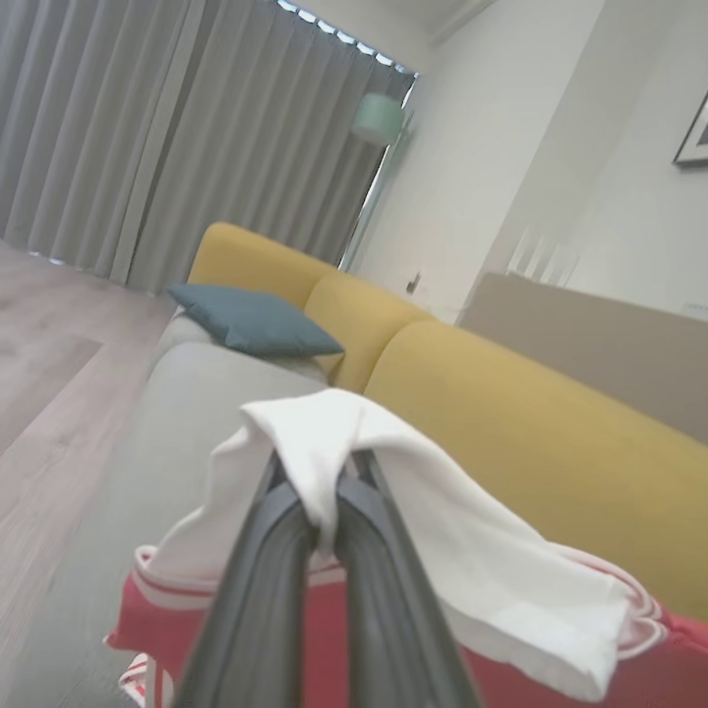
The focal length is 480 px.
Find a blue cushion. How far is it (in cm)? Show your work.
Position in the image: (255, 319)
Edge pixels: (171, 296), (343, 351)
Apparent span = √((343 - 171)² + (351 - 296)²) = 181 px
True span ≈ 61.7 cm
Depth = focal length × true span / apparent span = 480 × 61.7 / 181 = 163.6 cm
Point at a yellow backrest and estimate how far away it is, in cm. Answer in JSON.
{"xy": [625, 473], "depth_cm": 63.2}
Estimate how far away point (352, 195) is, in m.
3.442
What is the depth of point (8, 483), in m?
1.036
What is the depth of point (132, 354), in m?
2.098
